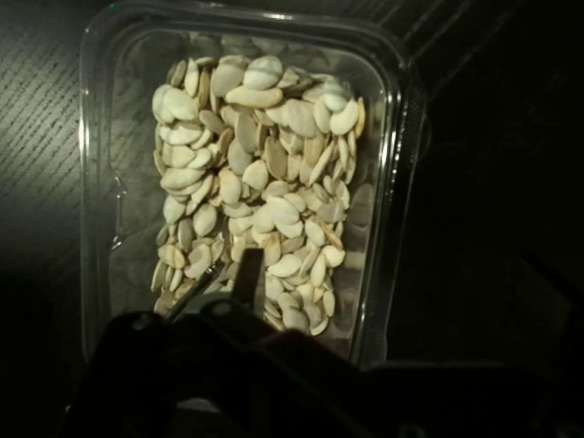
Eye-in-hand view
[request] what is distance of point <364, 278> to the camera
A: 11.5 centimetres
B: 17.2 centimetres
C: 38.8 centimetres
D: 25.9 centimetres
[reply] D: 25.9 centimetres
[request] camera to point <151, 79> distance pls
A: 86.9 centimetres
B: 44.8 centimetres
C: 11.9 centimetres
D: 23.1 centimetres
[reply] D: 23.1 centimetres
[request] 60 centimetres — is point <250, 230> closer than that to the camera?
A: Yes
B: No
[reply] A: Yes
[request] Could you tell me how far apart point <354, 176> and point <337, 130> really are?
A: 3.0 centimetres
B: 1.5 centimetres
[reply] A: 3.0 centimetres
